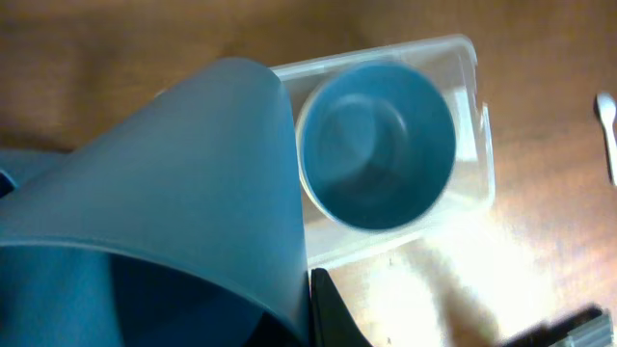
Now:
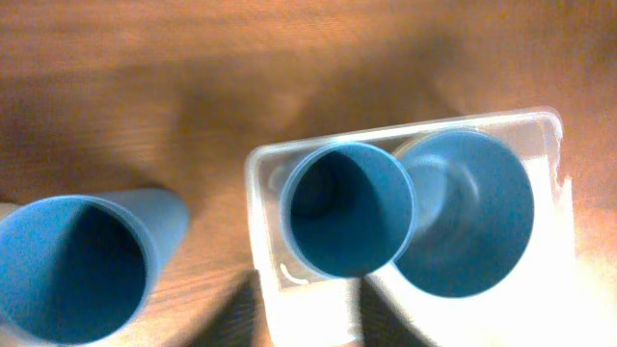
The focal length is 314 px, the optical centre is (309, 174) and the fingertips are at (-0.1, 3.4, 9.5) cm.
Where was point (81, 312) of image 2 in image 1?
out of view
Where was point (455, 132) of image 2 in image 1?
[371, 64]
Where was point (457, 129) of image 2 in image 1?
[373, 61]
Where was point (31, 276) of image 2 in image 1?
out of view
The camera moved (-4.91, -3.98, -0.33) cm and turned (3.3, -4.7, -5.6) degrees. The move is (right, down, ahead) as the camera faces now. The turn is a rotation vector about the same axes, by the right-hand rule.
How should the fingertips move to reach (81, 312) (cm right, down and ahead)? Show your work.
Match in image 1: out of view, so can't triangulate
Estimated depth: about 21.0 cm
Right of the camera: about -15.4 cm
Down from the camera: about 9.4 cm
Offset = (right, down, depth) - fingertips = (-15.4, 9.4, 21.0) - (-0.1, 3.4, 9.5) = (-15.3, 6.0, 11.5) cm
Would the fingertips close on that exact spot? no
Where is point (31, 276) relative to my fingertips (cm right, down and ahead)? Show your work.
Match in image 1: out of view, so can't triangulate
Estimated depth: about 19.9 cm
Right of the camera: about -17.9 cm
Down from the camera: about 6.6 cm
Offset = (right, down, depth) - fingertips = (-17.9, 6.6, 19.9) - (-0.1, 3.4, 9.5) = (-17.8, 3.2, 10.4) cm
Would the fingertips close on that exact spot? no
